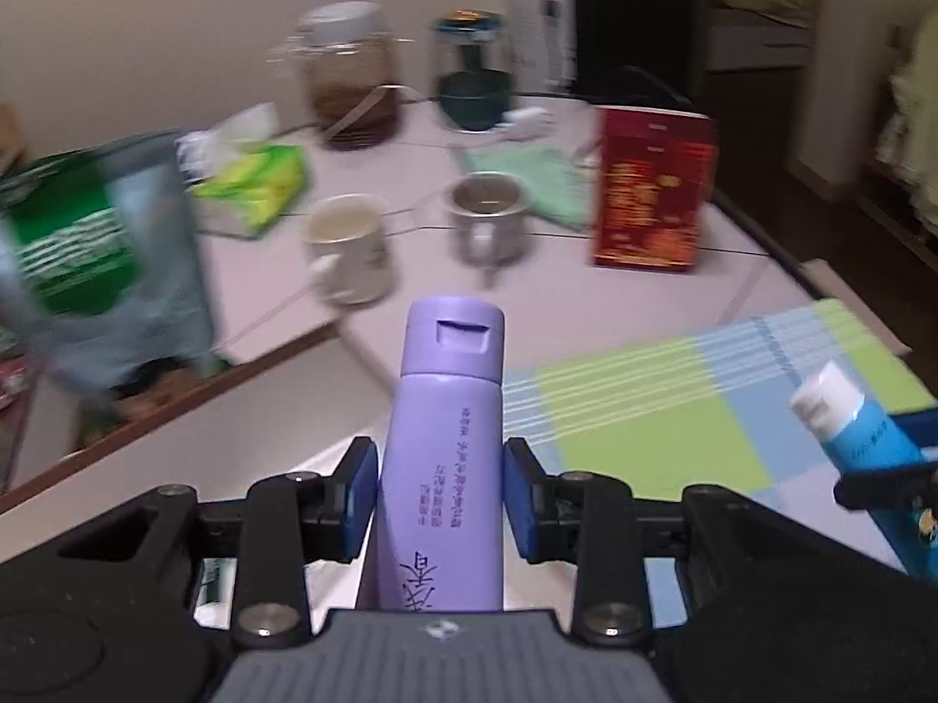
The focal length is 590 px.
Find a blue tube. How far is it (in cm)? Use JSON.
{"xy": [863, 443], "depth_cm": 17.2}
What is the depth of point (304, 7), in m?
1.124
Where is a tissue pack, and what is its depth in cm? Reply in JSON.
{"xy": [252, 180], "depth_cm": 68.9}
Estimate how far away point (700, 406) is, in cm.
43.8
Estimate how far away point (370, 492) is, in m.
0.127
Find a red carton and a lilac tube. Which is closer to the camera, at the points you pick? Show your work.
Red carton: at (651, 191), depth ≈ 51.2 cm
Lilac tube: at (448, 436), depth ≈ 13.9 cm
Depths: 13.9 < 51.2
Answer: lilac tube
